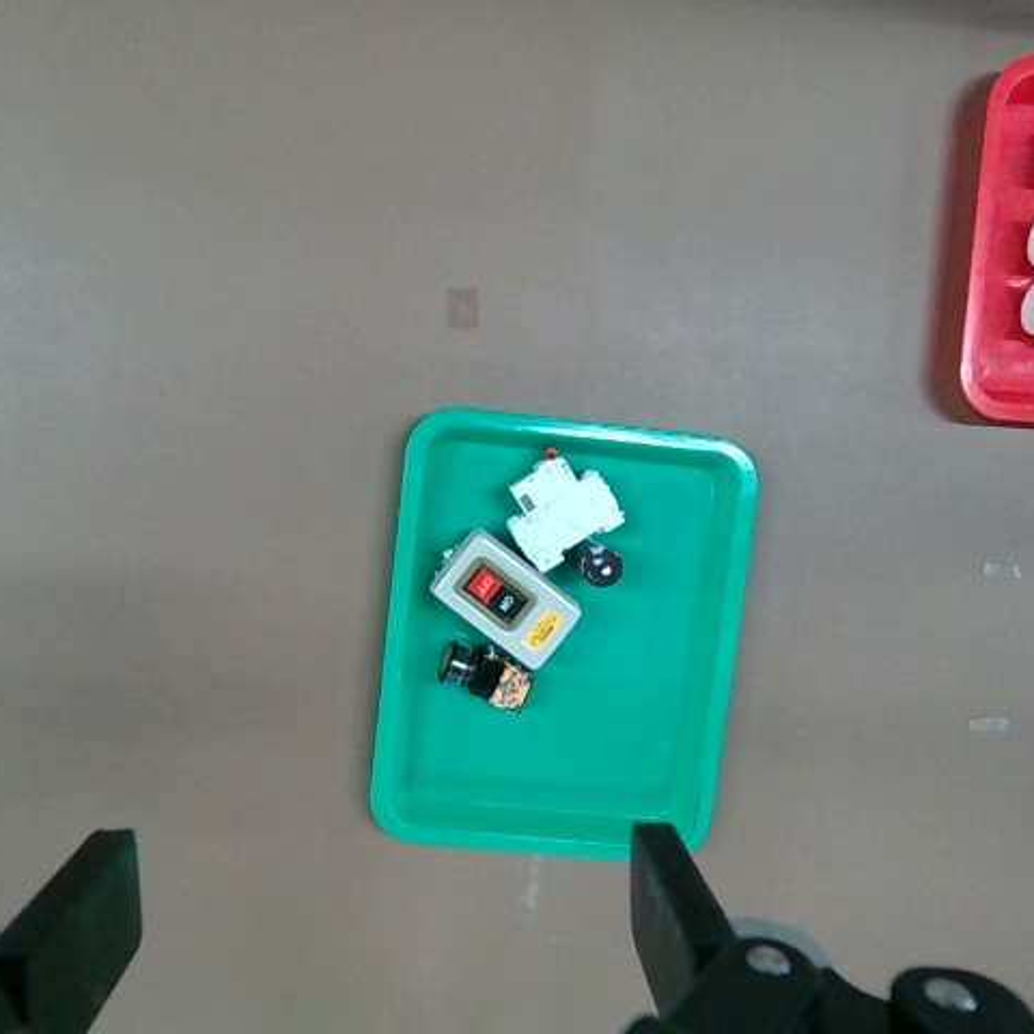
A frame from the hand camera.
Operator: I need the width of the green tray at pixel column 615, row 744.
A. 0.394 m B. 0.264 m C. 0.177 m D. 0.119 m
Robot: B
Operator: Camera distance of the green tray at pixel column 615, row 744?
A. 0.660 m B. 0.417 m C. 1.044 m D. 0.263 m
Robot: A
